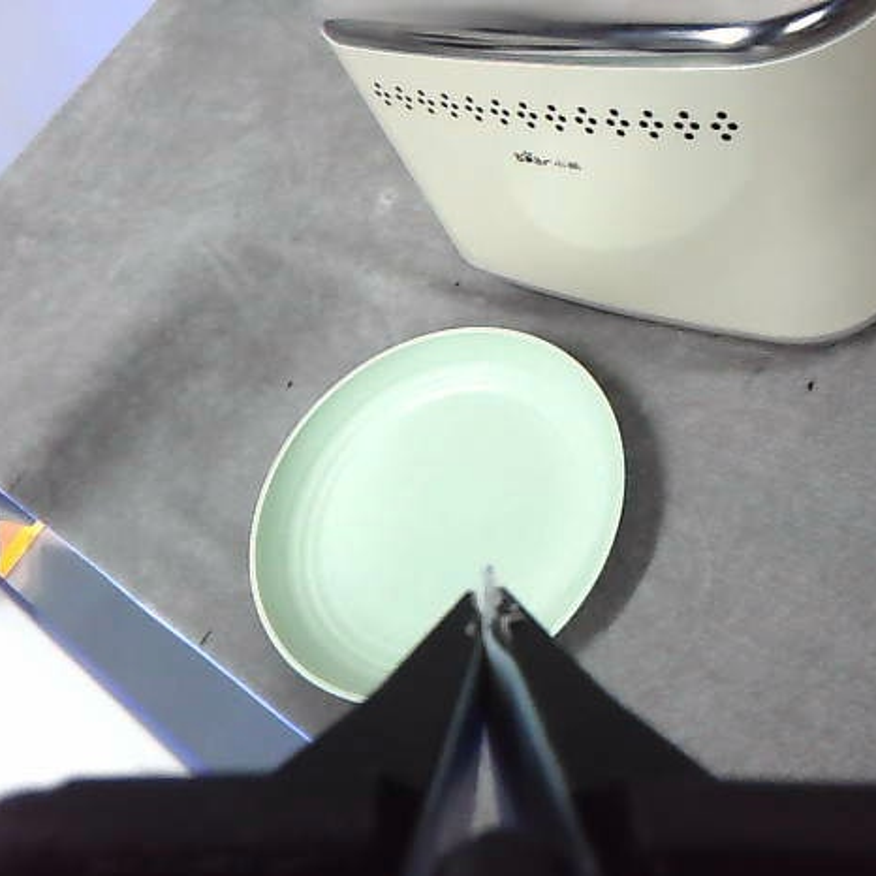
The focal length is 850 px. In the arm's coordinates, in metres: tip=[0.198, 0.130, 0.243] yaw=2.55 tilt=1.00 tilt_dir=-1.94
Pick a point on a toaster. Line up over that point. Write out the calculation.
Toaster: pixel (722, 177)
Going straight down, the gripper lands at: (691, 848)
Gap right in the picture ≈ 0.055 m
Gap up in the picture ≈ 0.198 m
Picture right, in the arm's axes = (cos(yaw), sin(yaw)) = (cos(2.55), sin(2.55)) = (-0.830, 0.558)
Picture up, in the arm's axes = (-sin(yaw), cos(yaw)) = (-0.558, -0.830)
Move = gap right * picture right + gap up * picture up = 0.055 * (-0.830, 0.558) + 0.198 * (-0.558, -0.830) = (-0.156, -0.134) m
Target = tip + move = (0.198, 0.130) + (-0.156, -0.134) = (0.042, -0.004) m
Distance to move = sqrt((-0.156)^2 + (-0.134)^2) = 0.206 m
Lined up before moving (within 0.02 m)? 0.206 >= 0.02, so no
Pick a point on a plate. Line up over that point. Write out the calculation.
Plate: pixel (463, 455)
Going straight down, the gripper lands at: (691, 848)
Gap right in the picture ≈ -0.089 m
Gap up in the picture ≈ 0.185 m
Picture right, in the arm's axes = (cos(yaw), sin(yaw)) = (cos(2.55), sin(2.55)) = (-0.830, 0.558)
Picture up, in the arm's axes = (-sin(yaw), cos(yaw)) = (-0.558, -0.830)
Move = gap right * picture right + gap up * picture up = -0.089 * (-0.830, 0.558) + 0.185 * (-0.558, -0.830) = (-0.029, -0.203) m
Target = tip + move = (0.198, 0.130) + (-0.029, -0.203) = (0.169, -0.073) m
Distance to move = sqrt((-0.029)^2 + (-0.203)^2) = 0.205 m
Lined up before moving (within 0.02 m)? 0.205 >= 0.02, so no
